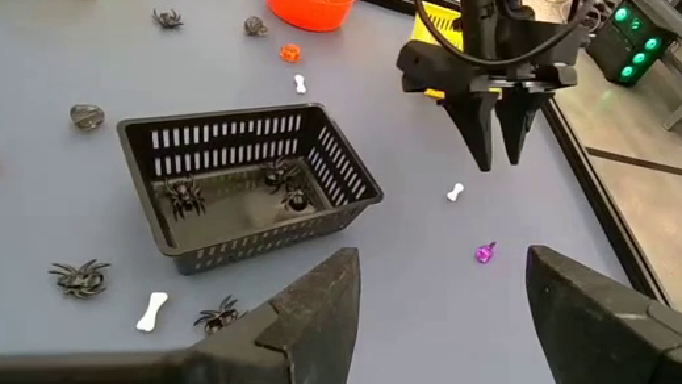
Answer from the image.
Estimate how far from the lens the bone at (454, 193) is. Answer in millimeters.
435 mm.
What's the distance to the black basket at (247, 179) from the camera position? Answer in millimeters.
354 mm.
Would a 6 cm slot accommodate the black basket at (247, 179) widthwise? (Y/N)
N.
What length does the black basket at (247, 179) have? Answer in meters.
0.153 m.
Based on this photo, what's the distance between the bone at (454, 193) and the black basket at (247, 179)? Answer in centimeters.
19.7 cm.
